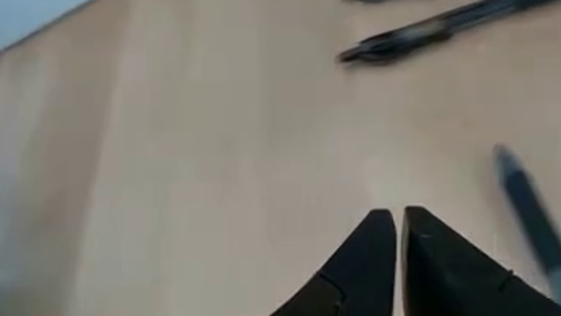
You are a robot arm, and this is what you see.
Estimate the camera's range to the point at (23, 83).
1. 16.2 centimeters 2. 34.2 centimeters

2

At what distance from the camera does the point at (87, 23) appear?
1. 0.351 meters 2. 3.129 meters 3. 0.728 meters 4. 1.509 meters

1

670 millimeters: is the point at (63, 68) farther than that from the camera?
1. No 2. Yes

1

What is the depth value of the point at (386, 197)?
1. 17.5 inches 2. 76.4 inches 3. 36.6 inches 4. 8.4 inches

4

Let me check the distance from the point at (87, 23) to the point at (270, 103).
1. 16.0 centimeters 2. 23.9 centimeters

1

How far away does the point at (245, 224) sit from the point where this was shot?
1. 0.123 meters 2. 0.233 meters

2

